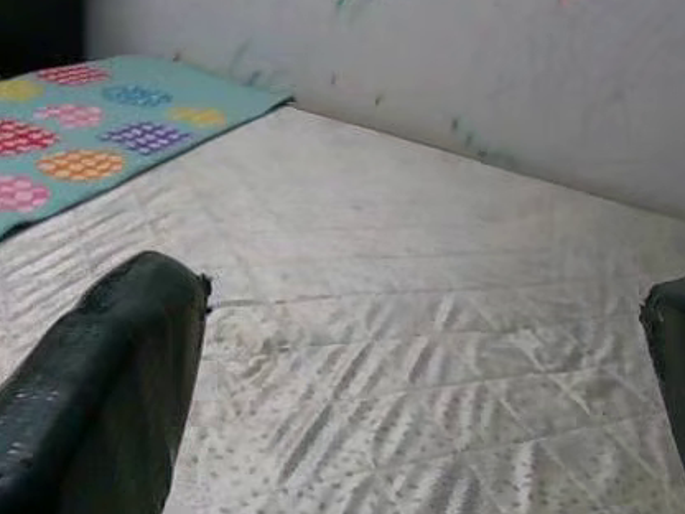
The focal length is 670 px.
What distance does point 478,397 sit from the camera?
69.7cm

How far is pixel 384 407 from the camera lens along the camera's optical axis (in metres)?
0.66

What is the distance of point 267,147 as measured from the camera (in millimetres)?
1230

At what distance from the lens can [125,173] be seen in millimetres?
1026

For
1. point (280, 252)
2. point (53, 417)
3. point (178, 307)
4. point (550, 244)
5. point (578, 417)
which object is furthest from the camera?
point (550, 244)

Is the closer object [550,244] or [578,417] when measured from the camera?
[578,417]

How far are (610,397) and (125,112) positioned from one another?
0.95 meters

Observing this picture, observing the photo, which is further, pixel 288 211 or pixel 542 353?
pixel 288 211

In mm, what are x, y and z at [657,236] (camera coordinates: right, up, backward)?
(569, 37, -1179)

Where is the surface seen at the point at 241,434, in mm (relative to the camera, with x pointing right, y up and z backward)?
(-88, -157, -598)

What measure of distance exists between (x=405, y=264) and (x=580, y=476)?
1.272 feet

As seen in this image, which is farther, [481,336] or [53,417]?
[481,336]

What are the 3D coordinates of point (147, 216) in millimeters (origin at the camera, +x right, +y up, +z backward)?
(-263, 54, -927)

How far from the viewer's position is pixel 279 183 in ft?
3.60

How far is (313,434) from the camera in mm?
612

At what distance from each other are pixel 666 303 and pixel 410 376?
62.9cm

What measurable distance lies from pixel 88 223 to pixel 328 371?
0.40 meters

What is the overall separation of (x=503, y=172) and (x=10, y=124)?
0.89m

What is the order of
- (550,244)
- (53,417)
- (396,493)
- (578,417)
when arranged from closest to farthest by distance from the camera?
(53,417) < (396,493) < (578,417) < (550,244)

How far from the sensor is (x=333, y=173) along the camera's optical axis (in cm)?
117.5

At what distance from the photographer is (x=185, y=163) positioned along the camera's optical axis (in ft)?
3.61

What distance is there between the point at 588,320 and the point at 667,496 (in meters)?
0.30

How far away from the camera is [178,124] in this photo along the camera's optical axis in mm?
1235
